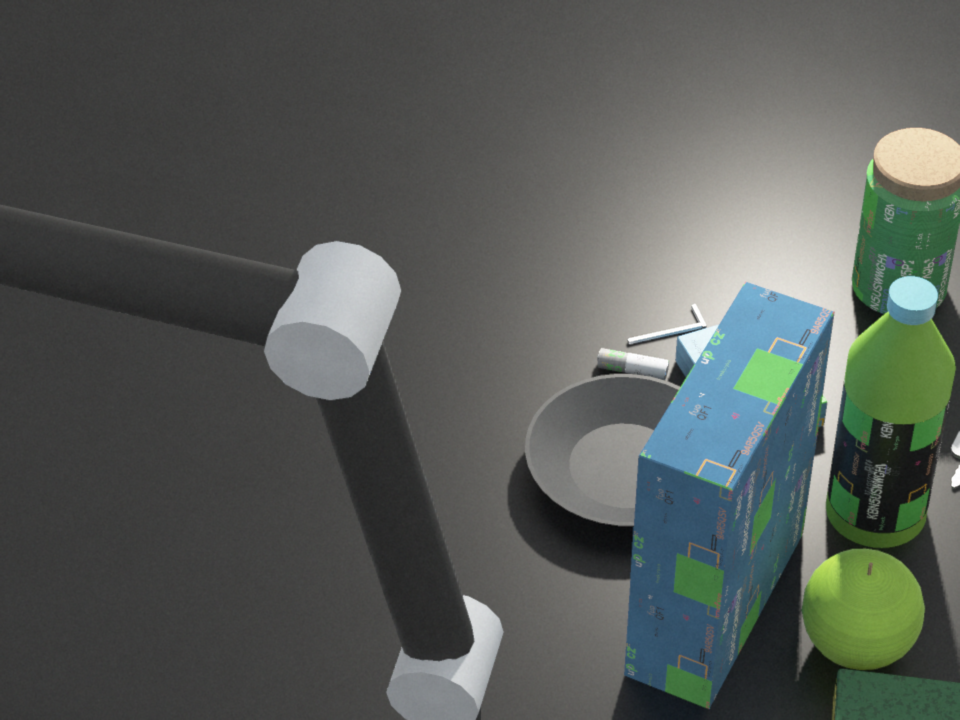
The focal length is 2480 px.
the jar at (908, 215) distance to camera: 175 cm
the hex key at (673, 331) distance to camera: 182 cm
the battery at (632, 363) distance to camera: 178 cm
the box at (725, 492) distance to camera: 144 cm
